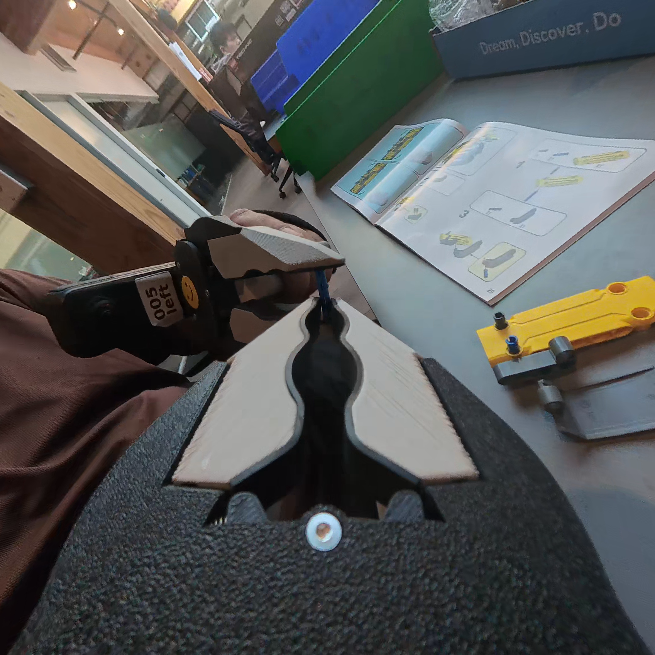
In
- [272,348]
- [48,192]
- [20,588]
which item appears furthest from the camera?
[48,192]

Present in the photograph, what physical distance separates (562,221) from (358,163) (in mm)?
340

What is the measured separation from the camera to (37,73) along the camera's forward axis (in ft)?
11.54

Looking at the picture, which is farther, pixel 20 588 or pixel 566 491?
pixel 20 588

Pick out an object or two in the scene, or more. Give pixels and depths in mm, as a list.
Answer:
- open instruction booklet (510, 199): 226 mm
- thin blue plastic pin (322, 283): 145 mm
- dark blue cardboard box (557, 31): 256 mm
- grey hinged plate (622, 407): 122 mm

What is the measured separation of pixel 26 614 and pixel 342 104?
611 millimetres

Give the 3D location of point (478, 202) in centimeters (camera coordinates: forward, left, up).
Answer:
(24.3, -11.7, 9.7)

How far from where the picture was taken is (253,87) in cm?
85.5

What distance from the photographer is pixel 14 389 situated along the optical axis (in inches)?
9.76

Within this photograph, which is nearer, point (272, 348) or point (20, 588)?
point (272, 348)

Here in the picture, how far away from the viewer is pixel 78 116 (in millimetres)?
3807

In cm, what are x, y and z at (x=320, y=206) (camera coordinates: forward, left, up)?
(47.3, 0.9, 18.3)

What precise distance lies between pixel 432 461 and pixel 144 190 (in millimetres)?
4942

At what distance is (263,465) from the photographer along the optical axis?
65mm

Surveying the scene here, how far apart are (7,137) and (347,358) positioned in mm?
926

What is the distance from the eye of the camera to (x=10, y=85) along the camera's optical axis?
3.04m

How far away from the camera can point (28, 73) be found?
3.37 m

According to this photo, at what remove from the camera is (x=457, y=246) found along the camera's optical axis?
0.764 ft
